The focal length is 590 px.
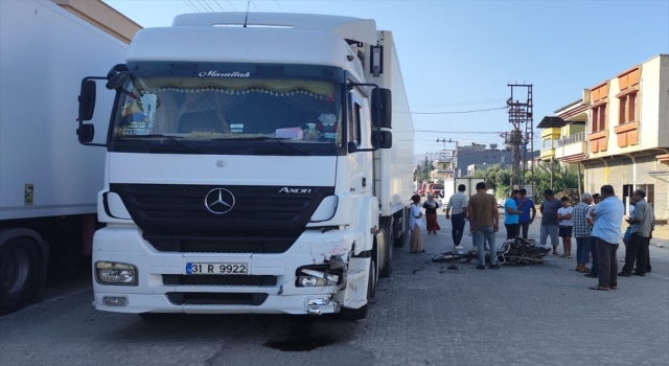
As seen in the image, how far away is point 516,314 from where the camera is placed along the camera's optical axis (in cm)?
764

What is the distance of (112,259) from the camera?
5.54 meters

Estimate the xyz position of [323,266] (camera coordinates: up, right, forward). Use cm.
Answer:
(-79, -10, 562)

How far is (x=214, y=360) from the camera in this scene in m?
5.48

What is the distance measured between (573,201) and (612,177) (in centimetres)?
663

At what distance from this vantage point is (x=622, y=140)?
28.8 meters

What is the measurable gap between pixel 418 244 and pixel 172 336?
9.43m

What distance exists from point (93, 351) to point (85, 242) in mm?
3958

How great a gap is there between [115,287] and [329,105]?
270 centimetres

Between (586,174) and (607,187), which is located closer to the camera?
(607,187)

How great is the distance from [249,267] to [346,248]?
935 millimetres

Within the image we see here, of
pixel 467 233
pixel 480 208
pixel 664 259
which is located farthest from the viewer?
pixel 467 233

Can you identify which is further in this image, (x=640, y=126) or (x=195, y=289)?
(x=640, y=126)

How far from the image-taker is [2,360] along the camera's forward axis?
5.50 metres

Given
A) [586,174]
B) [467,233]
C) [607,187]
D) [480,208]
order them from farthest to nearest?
1. [586,174]
2. [467,233]
3. [480,208]
4. [607,187]

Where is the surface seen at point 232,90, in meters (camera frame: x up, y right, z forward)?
(0.92, -1.02, 5.89)

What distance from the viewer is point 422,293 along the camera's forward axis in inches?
359

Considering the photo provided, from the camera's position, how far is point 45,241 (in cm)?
828

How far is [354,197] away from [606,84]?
28891mm

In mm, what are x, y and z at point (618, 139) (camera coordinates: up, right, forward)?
(2161, 14140, 29469)

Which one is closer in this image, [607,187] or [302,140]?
[302,140]

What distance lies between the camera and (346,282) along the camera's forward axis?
5.82 metres

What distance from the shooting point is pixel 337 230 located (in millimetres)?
5746
